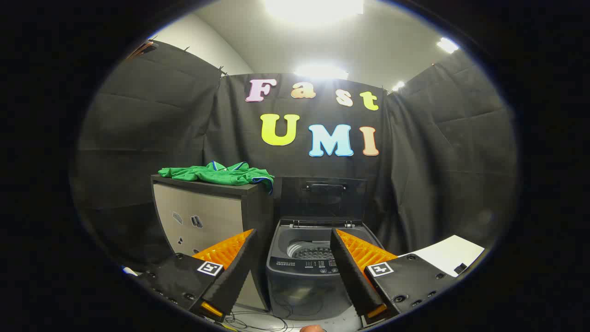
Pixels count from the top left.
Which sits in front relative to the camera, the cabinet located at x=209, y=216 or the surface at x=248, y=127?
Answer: The cabinet located at x=209, y=216
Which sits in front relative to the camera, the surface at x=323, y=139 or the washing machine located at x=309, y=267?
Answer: The washing machine located at x=309, y=267
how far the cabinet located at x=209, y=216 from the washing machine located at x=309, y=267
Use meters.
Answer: 0.317 m
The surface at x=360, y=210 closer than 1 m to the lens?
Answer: Yes
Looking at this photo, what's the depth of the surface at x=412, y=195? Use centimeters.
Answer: 87.8 cm
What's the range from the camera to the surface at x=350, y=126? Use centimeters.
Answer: 120.1 cm
